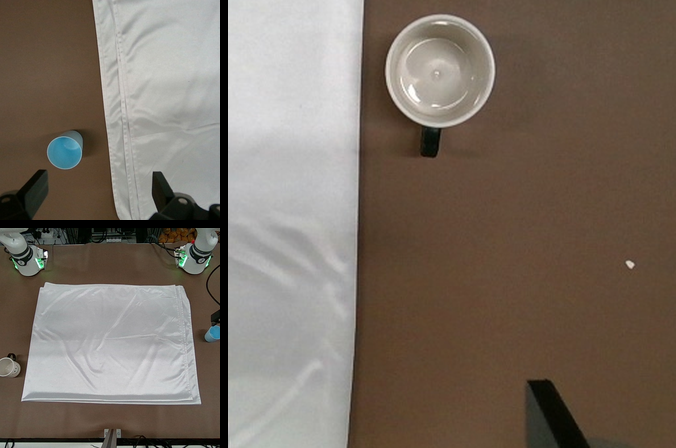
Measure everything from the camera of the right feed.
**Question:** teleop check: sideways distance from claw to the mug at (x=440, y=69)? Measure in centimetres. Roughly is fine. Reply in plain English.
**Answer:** In the left-right direction, the mug at (x=440, y=69) is displaced from the claw by 5 centimeters right.

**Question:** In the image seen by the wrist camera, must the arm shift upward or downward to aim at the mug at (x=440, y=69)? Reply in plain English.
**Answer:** Seen from the hand camera, aiming at the mug at (x=440, y=69) calls for a shift up.

